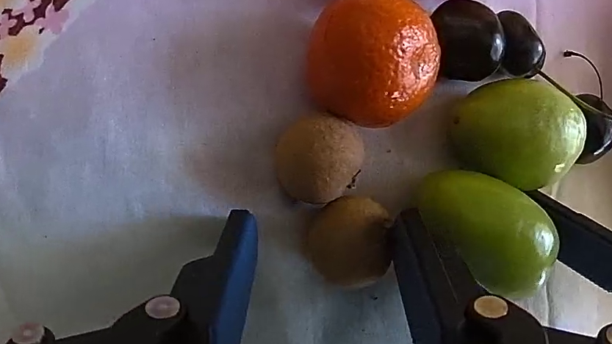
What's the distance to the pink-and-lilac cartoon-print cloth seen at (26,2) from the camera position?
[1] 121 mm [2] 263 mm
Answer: 1
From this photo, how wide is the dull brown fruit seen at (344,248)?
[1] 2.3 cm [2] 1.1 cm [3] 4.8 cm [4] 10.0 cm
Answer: 1
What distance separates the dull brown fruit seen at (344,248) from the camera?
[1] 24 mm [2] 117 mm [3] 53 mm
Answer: 2
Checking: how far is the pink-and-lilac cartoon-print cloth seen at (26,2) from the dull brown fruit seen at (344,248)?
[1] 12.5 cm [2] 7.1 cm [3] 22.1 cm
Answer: 1
